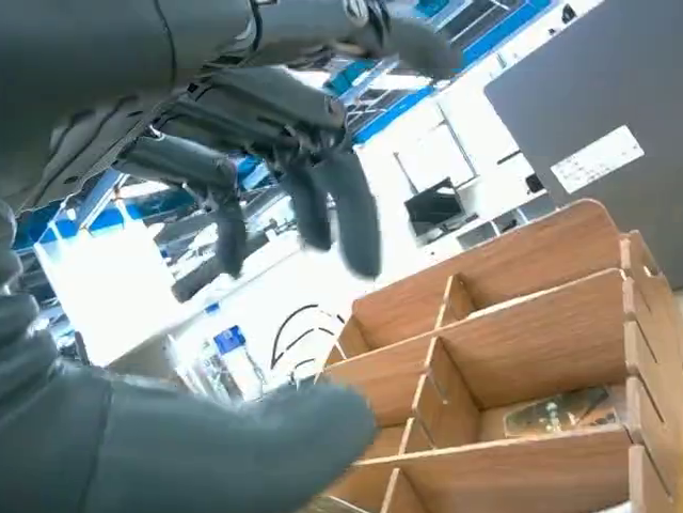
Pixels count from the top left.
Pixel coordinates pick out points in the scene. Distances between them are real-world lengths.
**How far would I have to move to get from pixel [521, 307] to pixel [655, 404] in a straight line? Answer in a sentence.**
A straight line from pixel [521, 307] to pixel [655, 404] would be 7.8 cm long.

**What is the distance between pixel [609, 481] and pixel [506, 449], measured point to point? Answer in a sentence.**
A string stretched from pixel [609, 481] to pixel [506, 449] would measure 3.5 cm.

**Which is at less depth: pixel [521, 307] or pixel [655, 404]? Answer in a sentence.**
Between pixel [521, 307] and pixel [655, 404], the one closer to the camera is pixel [655, 404].

